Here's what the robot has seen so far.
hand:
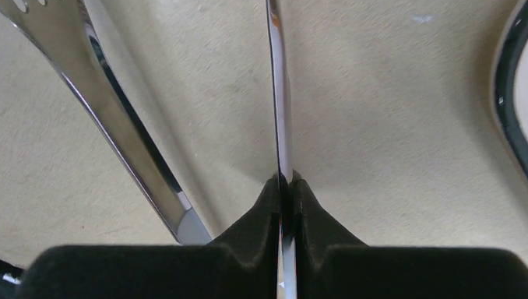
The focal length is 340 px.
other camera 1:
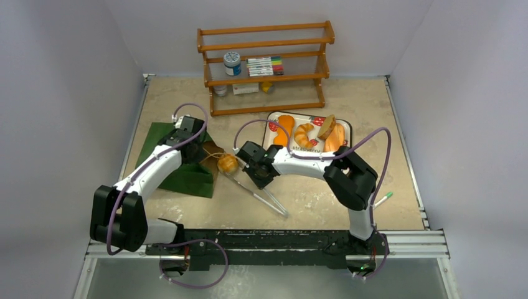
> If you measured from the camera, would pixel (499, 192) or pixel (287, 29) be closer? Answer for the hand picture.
pixel (287, 29)
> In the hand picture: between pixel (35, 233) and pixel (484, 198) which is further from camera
pixel (35, 233)
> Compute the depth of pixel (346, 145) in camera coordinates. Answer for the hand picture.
13.5 cm
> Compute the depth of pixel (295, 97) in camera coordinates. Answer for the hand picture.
12.6 cm
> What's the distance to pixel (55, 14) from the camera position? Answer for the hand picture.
11.7 cm
